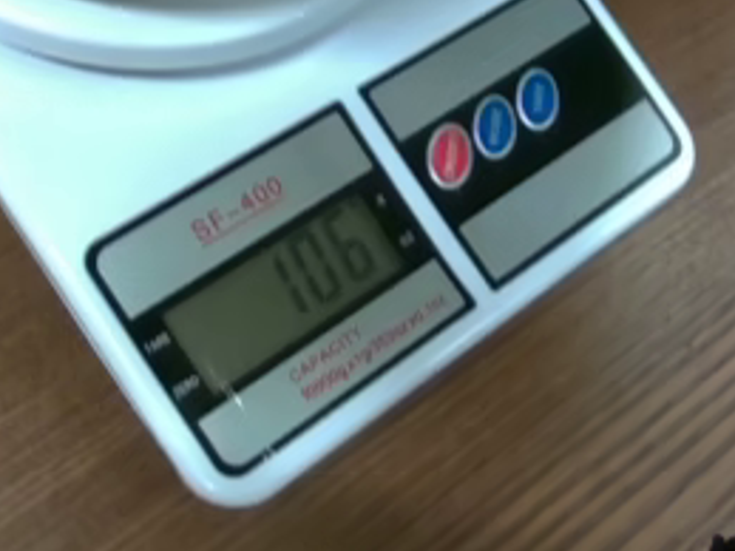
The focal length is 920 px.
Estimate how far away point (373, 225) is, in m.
0.205
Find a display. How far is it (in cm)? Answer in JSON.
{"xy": [324, 265], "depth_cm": 20.0}
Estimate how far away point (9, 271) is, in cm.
20.7
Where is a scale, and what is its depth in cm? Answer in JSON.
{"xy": [313, 151], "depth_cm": 20.5}
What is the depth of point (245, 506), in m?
0.186
